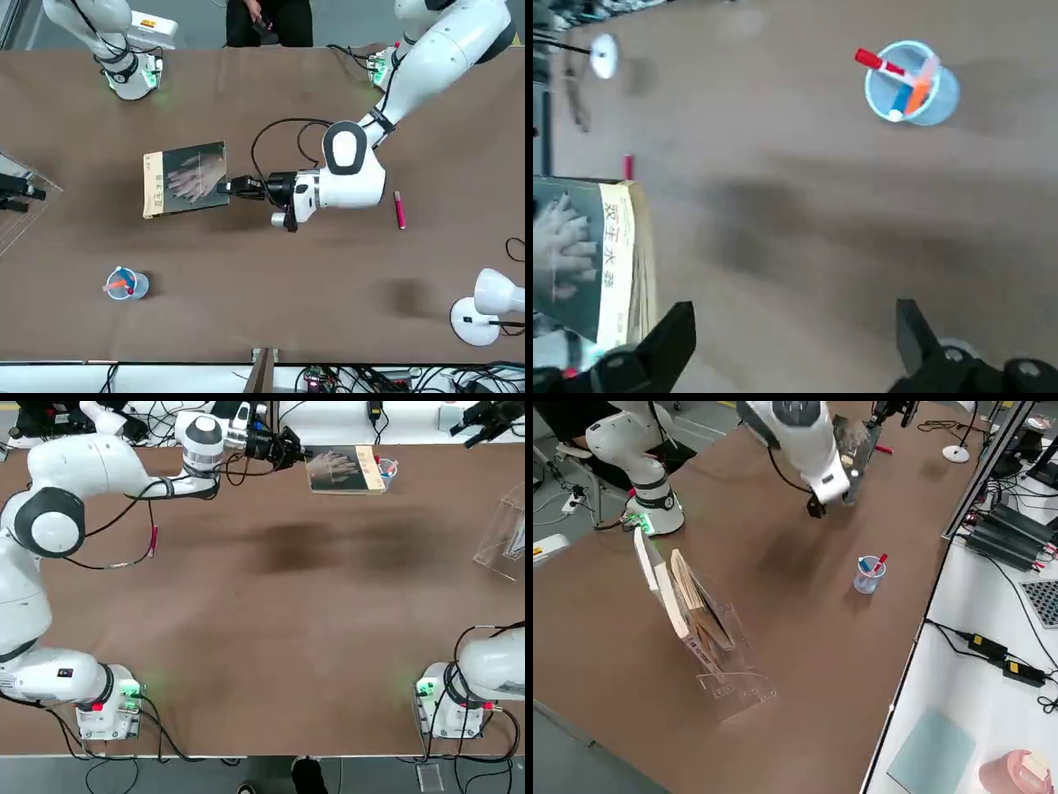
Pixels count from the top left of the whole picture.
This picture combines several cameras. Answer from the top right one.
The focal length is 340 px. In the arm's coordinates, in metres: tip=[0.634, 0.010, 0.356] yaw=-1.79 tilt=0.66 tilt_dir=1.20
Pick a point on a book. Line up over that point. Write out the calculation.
Book: pixel (587, 259)
Going straight down, the gripper lands at: (980, 218)
Offset right in the image ≈ -0.338 m
Offset up in the image ≈ -0.036 m
Image right, in the arm's axes = (cos(yaw), sin(yaw)) = (cos(-1.79), sin(-1.79)) = (-0.217, -0.976)
Image up, in the arm's axes = (-sin(yaw), cos(yaw)) = (0.976, -0.217)
Move = offset right × image right + offset up × image up = -0.338 × (-0.217, -0.976) + (-0.036) × (0.976, -0.217) = (0.038, 0.338) m
Target = tip + move = (0.634, 0.010) + (0.038, 0.338) = (0.672, 0.348) m
Distance to move = √(0.038² + 0.338²) = 0.340 m
Lined up to begin with (within 0.02 m)? 0.340 ≥ 0.02, so no
